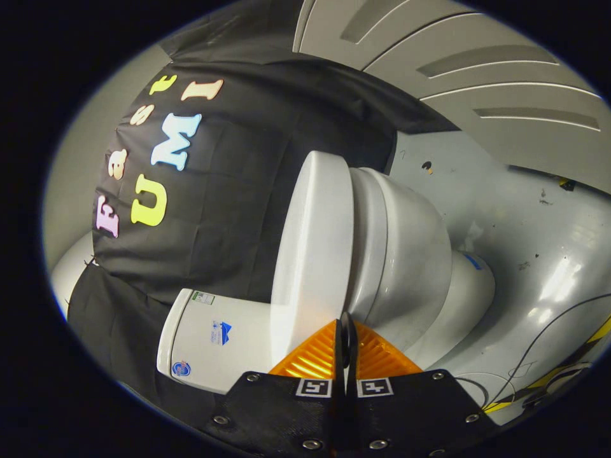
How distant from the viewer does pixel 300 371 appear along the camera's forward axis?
8.0cm

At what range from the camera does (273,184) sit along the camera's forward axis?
1.024 m

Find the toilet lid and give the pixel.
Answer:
(313,248)

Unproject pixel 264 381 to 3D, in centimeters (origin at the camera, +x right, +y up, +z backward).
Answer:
(-2.2, -7.1, -6.3)

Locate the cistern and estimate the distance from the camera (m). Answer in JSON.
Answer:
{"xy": [216, 340], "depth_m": 0.359}

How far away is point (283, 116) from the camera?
935 millimetres

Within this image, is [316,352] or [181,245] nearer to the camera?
[316,352]

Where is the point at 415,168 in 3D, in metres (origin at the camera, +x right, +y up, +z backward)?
(0.436, 0.294, -0.732)

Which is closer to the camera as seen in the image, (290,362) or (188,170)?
(290,362)

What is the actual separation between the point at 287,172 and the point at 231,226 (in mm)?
431

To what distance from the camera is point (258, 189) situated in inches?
40.47

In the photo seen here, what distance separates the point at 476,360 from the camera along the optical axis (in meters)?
0.285

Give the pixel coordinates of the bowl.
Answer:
(410,254)

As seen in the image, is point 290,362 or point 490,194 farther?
point 490,194

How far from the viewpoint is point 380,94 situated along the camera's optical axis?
0.762 m

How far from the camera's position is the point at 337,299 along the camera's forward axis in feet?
0.411

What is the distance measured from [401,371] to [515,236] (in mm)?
510

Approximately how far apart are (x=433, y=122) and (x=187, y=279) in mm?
1605

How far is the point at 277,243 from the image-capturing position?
1.104 meters

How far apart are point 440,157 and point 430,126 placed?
9.81 inches
